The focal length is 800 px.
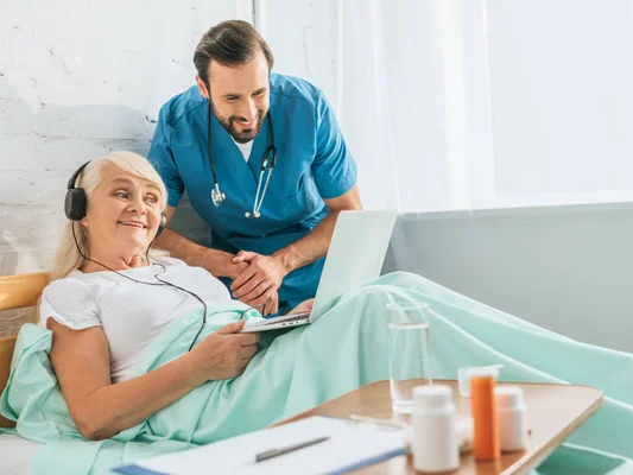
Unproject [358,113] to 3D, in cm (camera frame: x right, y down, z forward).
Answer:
(14, -41, 267)

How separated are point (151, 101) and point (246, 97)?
14.8 inches

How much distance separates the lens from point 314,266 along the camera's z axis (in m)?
2.35

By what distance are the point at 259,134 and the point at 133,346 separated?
2.60 feet

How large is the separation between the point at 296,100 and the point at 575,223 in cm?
87

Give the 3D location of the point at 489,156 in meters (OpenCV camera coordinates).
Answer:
(0.53, -0.25, 2.46)

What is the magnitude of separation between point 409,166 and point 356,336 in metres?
1.34

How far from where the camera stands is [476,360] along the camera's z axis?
4.26ft

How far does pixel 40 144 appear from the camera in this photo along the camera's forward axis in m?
1.96

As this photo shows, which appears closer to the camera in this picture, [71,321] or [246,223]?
[71,321]

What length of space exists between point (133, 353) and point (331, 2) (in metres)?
1.59

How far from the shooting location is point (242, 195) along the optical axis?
2.23 m

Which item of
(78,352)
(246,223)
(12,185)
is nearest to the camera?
(78,352)

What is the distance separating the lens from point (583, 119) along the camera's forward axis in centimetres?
236

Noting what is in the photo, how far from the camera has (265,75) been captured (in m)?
2.10

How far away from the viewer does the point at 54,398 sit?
1.55 meters

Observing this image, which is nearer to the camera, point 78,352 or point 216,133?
point 78,352

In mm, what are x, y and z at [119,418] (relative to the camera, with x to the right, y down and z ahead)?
(-356, 327, 1449)

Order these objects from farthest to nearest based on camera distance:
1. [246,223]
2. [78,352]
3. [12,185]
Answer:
[246,223] → [12,185] → [78,352]

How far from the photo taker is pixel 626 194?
7.48 feet

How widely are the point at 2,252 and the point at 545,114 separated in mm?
1589

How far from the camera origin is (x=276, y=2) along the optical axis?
2797mm

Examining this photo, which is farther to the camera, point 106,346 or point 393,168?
point 393,168
